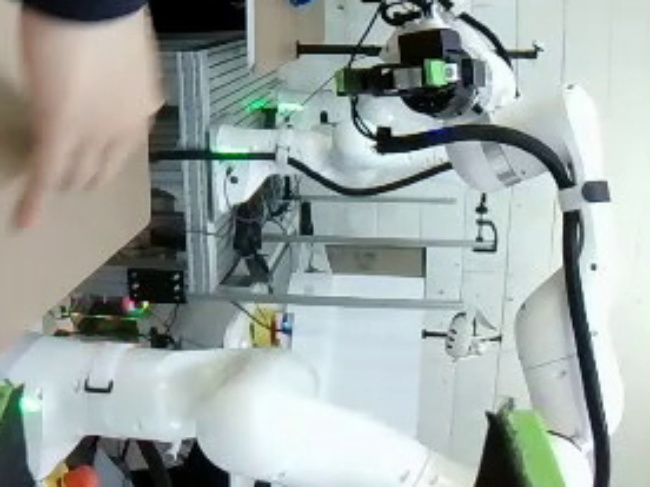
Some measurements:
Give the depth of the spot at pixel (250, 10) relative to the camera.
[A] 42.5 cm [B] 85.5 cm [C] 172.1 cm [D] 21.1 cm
C
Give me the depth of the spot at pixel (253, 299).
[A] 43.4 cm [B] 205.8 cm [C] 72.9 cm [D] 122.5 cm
B
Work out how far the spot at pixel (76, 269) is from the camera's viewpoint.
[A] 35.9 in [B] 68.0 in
A
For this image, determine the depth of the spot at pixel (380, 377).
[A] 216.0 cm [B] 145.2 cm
A
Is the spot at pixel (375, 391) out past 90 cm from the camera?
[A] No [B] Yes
B
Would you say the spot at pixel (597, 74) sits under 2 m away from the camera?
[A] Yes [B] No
B
